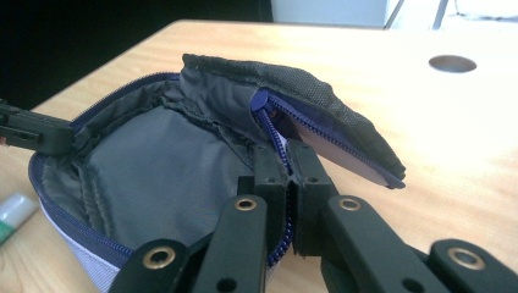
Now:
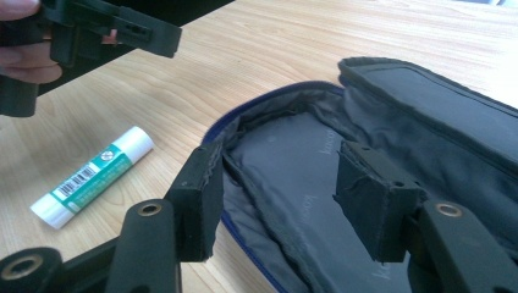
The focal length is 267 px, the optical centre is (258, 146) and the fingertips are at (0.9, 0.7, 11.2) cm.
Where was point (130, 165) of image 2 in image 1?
[10, 231]
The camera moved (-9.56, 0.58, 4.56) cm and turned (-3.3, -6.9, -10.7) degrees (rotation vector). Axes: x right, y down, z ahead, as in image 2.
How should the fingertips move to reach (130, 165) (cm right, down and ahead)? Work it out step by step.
In image 1: (10, 231)
Lens distortion: small
Without the rotation = (10, 231) rotated by (3.3, 6.9, 10.7) degrees = (58, 168)
Disparity in x = 58 - 130 = -72 px
Pixels from centre = 58 - 258 = -200 px
Depth = (focal length × move right - pixels from centre × move ahead) / disparity = (267 × (-9.56) - (-200) × 4.56) / (-72) = (-2552.52 - (-912)) / (-72) = -1640.52 / (-72) = 22.8 cm
Right of the camera ≈ -11.1 cm
Down from the camera ≈ 1.7 cm
Offset = (right, down, depth) - fingertips = (-11.1, 1.7, 22.8) - (0.9, 0.7, 11.2) = (-12.0, 1.0, 11.6) cm
Between the fingers? no
